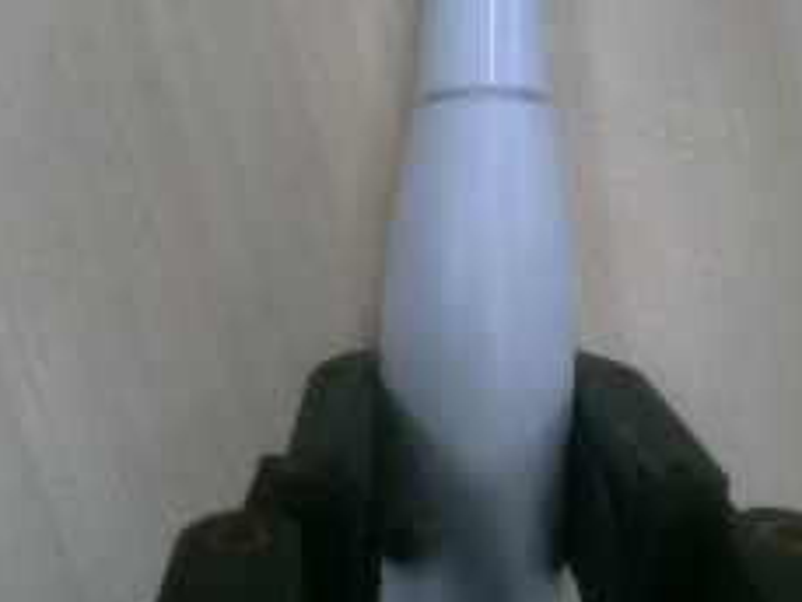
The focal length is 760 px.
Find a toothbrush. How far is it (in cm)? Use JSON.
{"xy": [481, 257], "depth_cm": 8.1}
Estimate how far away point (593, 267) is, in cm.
11.1
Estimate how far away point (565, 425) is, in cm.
8.8
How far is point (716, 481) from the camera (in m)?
0.071
